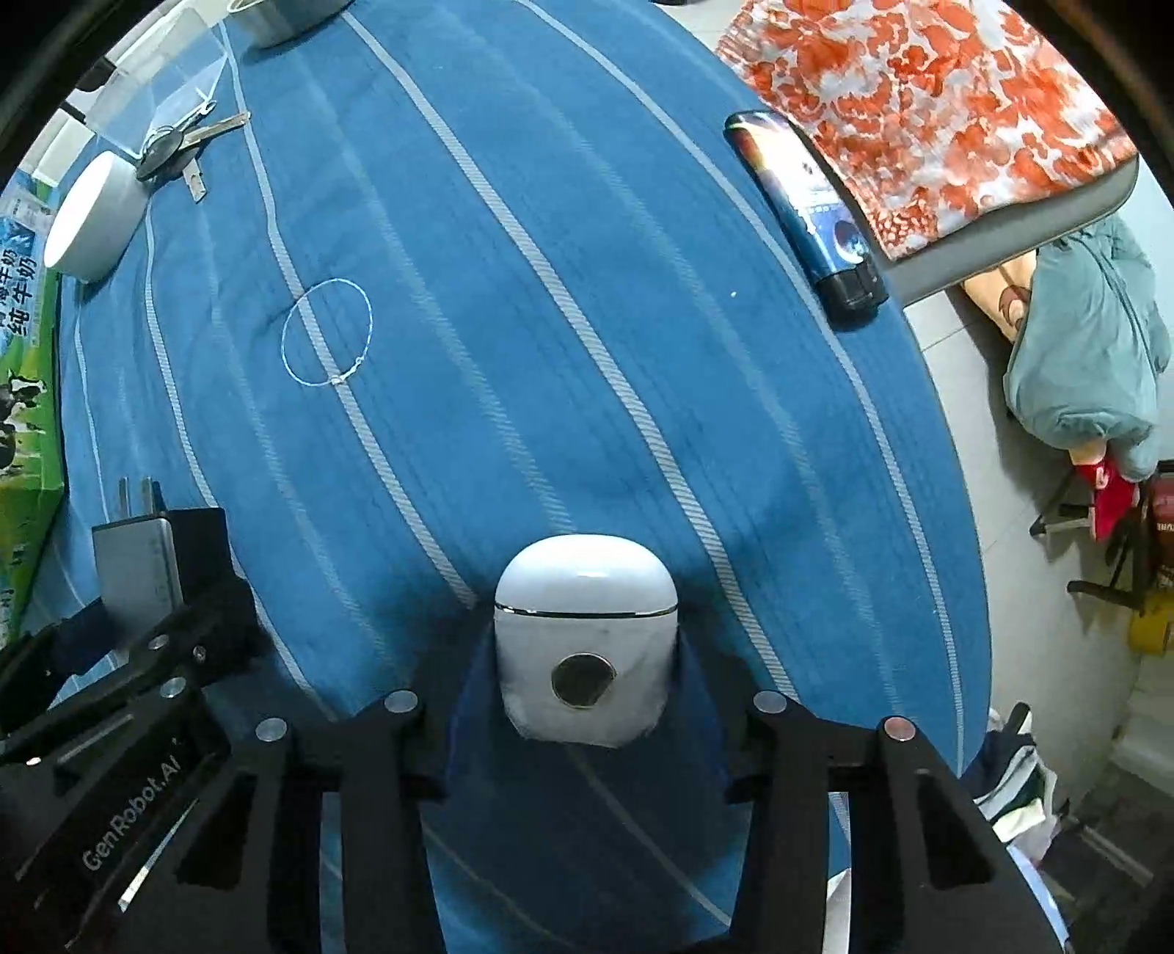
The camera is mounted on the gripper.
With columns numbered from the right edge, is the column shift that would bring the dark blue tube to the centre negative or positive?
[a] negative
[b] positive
b
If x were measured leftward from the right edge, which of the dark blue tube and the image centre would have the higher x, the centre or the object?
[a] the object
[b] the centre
b
